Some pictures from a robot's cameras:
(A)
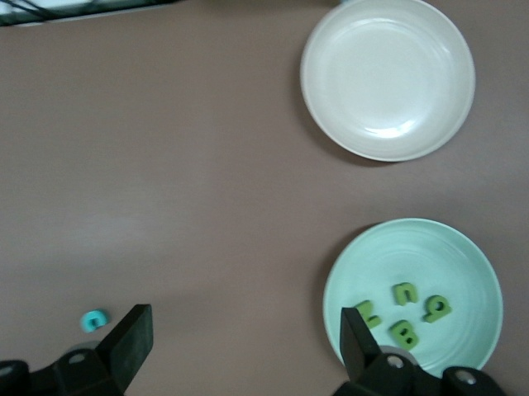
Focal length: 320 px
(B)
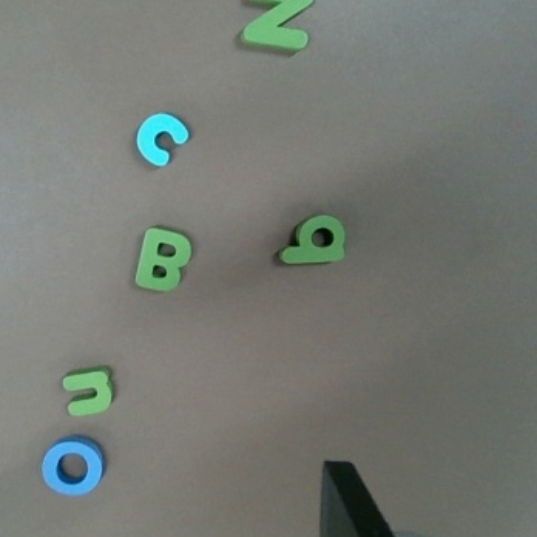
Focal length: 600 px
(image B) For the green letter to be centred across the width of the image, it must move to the right.
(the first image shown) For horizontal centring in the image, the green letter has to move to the left.
